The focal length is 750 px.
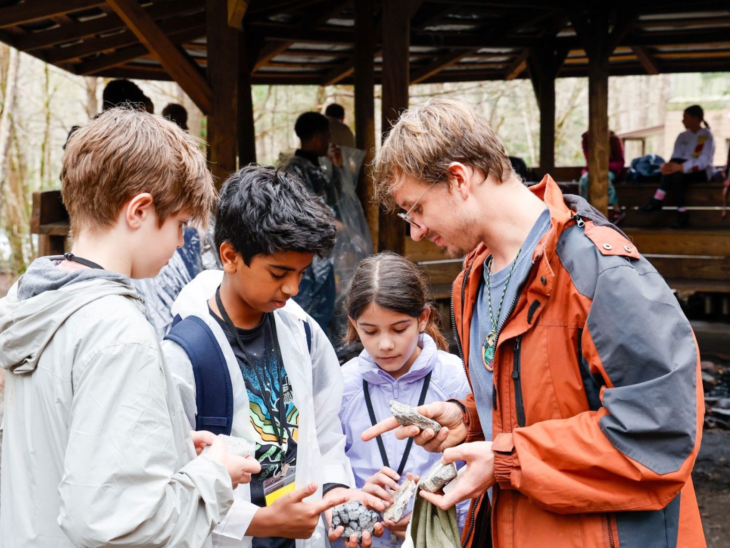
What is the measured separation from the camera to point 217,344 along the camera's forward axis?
2140 mm

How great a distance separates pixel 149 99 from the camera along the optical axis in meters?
5.94

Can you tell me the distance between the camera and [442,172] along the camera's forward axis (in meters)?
1.91

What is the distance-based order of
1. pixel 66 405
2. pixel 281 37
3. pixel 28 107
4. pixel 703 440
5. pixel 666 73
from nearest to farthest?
pixel 66 405, pixel 703 440, pixel 281 37, pixel 666 73, pixel 28 107

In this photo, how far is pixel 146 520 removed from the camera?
1.43 m

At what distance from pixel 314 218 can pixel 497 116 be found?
23.7m

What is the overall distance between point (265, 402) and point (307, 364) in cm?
22

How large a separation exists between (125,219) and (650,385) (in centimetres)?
118

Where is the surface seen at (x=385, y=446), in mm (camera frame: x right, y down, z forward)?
(77, 634, 2763)

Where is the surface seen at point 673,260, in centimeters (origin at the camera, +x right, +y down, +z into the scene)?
(371, -16, 898)

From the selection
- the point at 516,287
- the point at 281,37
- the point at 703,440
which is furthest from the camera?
the point at 281,37

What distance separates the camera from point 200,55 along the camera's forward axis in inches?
399

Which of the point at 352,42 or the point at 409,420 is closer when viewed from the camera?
the point at 409,420

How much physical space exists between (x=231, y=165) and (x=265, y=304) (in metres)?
3.26

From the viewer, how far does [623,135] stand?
17428 mm

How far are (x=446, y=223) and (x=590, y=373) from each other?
0.53 meters

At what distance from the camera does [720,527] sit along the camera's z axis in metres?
5.20

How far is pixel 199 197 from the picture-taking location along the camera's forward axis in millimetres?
1770

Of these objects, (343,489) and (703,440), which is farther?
(703,440)

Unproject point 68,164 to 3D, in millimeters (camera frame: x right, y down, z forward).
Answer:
(-661, -244, 1686)

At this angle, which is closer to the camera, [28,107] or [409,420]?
[409,420]

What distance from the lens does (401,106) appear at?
5.52 metres

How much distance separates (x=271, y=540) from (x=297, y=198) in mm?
1047
